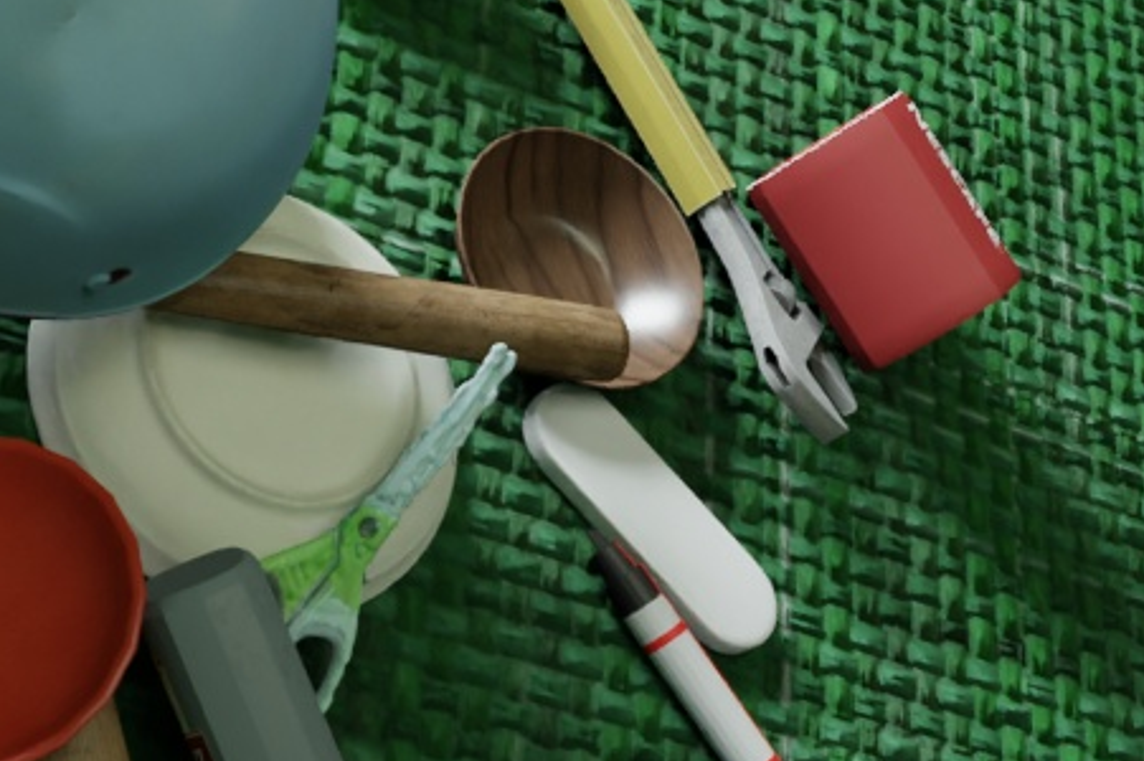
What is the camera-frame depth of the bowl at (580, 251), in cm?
97.4
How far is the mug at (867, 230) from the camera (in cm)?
103.8
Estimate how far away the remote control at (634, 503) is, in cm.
95.5
